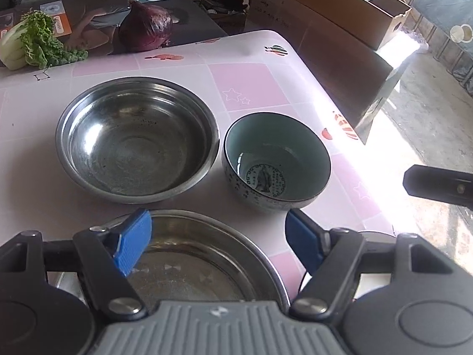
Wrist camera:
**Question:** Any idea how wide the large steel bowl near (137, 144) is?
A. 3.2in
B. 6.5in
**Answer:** B

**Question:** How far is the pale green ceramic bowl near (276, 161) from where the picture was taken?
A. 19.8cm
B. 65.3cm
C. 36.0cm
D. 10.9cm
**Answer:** C

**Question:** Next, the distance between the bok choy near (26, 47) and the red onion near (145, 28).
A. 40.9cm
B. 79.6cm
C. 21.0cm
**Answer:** C

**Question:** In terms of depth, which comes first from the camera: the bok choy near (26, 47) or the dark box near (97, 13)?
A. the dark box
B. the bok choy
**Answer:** B

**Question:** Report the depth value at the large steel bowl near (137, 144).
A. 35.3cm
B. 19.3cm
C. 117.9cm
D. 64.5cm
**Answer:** A

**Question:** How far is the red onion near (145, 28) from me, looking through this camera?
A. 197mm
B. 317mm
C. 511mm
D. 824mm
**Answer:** C

